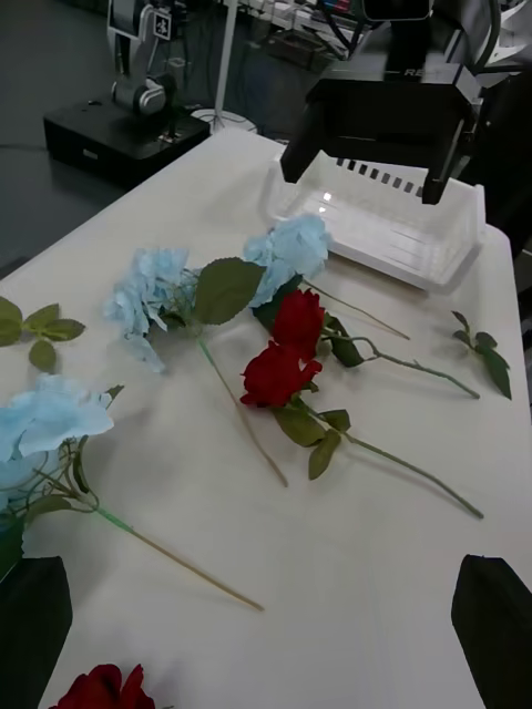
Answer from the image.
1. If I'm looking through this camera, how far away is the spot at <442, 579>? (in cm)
42.1cm
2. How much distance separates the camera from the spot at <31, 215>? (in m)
1.889m
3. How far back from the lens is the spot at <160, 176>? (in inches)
32.9in
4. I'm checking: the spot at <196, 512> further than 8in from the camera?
yes
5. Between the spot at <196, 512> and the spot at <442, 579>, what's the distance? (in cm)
24.9cm
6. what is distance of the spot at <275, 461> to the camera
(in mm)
470mm
